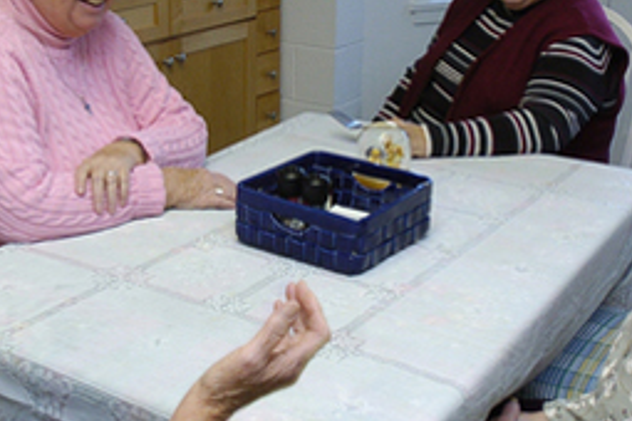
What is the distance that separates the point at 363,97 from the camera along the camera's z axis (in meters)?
3.99

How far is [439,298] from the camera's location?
1466 millimetres

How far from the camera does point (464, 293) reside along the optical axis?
58.5 inches

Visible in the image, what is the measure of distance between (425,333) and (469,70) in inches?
44.4

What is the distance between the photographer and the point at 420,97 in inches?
99.5

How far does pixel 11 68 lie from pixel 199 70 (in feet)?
6.24

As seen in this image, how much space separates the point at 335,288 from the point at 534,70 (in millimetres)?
995

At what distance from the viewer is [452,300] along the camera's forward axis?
1.46m

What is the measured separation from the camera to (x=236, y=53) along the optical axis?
3729 millimetres

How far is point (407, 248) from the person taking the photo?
1637 millimetres

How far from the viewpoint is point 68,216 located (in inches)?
65.0

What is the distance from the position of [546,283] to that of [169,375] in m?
0.59

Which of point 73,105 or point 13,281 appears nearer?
point 13,281

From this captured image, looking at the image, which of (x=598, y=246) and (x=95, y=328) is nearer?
(x=95, y=328)

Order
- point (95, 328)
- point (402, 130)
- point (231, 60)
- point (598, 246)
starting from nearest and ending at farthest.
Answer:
point (95, 328) → point (598, 246) → point (402, 130) → point (231, 60)

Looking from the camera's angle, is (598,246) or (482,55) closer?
(598,246)

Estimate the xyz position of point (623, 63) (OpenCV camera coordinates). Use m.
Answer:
(0.66, -0.32, 2.29)

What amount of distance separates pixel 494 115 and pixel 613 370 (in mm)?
1115

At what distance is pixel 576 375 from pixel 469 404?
22.4 inches

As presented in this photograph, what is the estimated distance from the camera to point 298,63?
12.7 feet

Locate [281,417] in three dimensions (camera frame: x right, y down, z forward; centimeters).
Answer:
(-4, 22, 116)

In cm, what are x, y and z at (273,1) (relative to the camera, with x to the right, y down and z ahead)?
(-16, -77, 382)

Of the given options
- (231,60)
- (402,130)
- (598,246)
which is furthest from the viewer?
(231,60)
